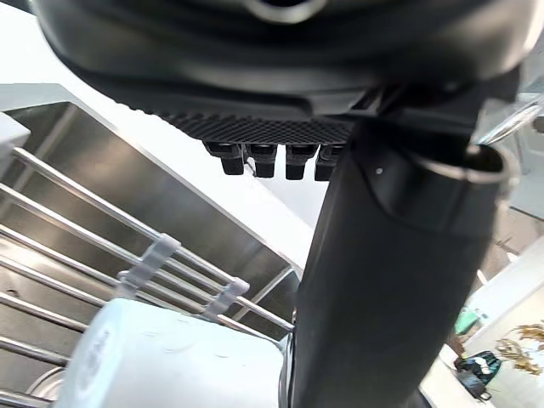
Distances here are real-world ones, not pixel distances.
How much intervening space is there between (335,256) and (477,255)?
0.025m

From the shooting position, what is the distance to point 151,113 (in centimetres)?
5.8

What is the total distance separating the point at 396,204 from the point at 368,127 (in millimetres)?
17

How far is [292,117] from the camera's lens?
2.23 inches

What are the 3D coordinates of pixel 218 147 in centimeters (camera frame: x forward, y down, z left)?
(12.4, -3.4, 3.2)

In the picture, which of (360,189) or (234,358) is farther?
(234,358)

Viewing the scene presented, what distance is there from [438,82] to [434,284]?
0.035 meters

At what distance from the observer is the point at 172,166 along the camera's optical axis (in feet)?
1.358

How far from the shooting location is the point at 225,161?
0.141m

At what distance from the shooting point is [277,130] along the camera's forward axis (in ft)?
0.249

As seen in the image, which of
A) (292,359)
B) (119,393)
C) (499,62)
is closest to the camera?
(499,62)

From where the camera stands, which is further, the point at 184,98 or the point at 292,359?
the point at 292,359

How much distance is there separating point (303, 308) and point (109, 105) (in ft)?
1.545

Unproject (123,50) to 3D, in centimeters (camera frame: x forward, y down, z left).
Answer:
(4.1, -2.7, 2.6)

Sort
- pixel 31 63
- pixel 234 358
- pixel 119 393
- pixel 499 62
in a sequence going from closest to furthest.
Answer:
1. pixel 499 62
2. pixel 119 393
3. pixel 234 358
4. pixel 31 63

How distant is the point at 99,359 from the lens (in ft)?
0.405

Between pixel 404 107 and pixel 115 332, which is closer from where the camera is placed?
pixel 404 107

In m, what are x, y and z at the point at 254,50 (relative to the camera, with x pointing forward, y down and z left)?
(0.041, -0.027, 0.005)

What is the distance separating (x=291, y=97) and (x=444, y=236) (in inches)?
1.45

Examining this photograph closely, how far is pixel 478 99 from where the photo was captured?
0.144ft

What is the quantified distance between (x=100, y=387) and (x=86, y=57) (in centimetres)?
13.2

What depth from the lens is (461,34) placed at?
37 mm

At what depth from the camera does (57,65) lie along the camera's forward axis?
35.8 centimetres
